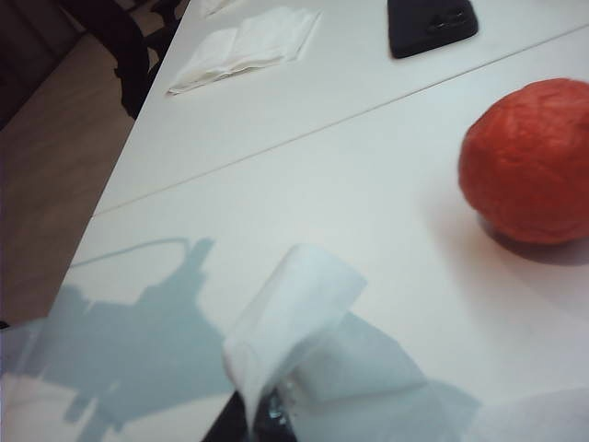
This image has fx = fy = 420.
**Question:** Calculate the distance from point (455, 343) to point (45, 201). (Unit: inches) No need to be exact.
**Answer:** roughly 104in

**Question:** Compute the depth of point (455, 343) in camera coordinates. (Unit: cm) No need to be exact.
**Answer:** Around 19cm.

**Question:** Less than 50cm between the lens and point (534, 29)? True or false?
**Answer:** true

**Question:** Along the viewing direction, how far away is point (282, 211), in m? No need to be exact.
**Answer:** Close to 0.31m.

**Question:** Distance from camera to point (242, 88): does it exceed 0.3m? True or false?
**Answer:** true

